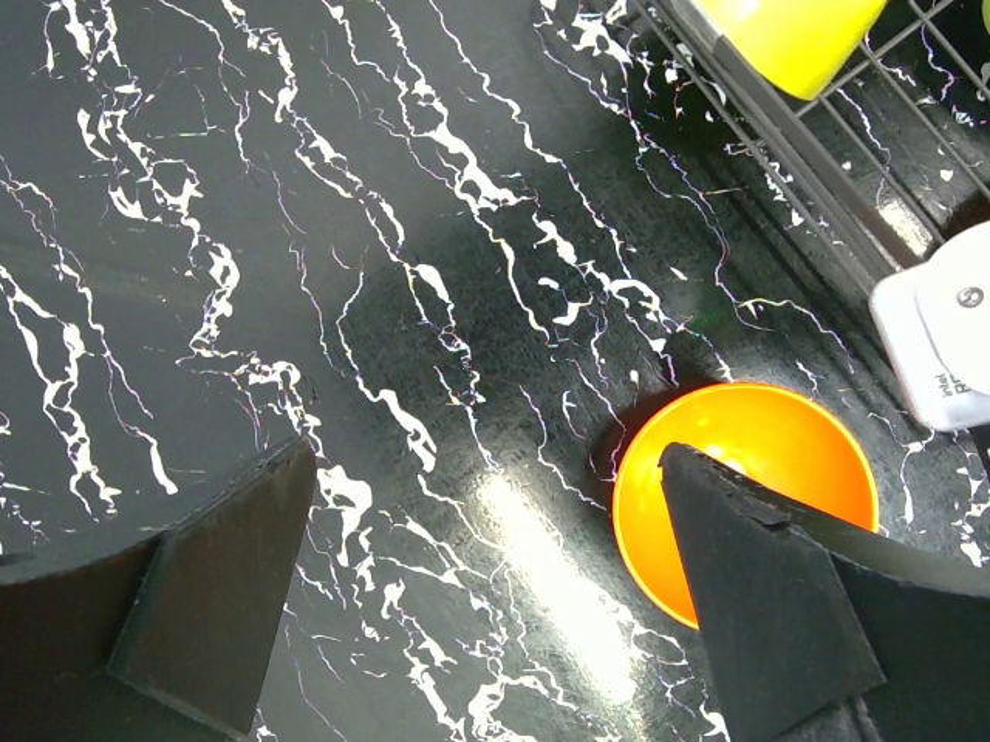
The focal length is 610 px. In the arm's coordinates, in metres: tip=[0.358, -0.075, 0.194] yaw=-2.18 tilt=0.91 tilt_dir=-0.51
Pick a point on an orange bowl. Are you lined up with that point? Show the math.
Orange bowl: at (764, 432)
Where the gripper would land if lowered straight down: (532, 425)
Offset right in the image ≈ 0.114 m
Offset up in the image ≈ -0.001 m
Image right, in the arm's axes = (cos(yaw), sin(yaw)) = (cos(-2.18), sin(-2.18)) = (-0.572, -0.820)
Image up, in the arm's axes = (-sin(yaw), cos(yaw)) = (0.820, -0.572)
Move = offset right × image right + offset up × image up = 0.114 × (-0.572, -0.820) + (-0.001) × (0.820, -0.572) = (-0.066, -0.093) m
Target = tip + move = (0.358, -0.075) + (-0.066, -0.093) = (0.292, -0.168) m
Length of the move = √((-0.066)² + (-0.093)²) = 0.114 m
Lined up (within 0.02 m)? 0.114 ≥ 0.02, so no
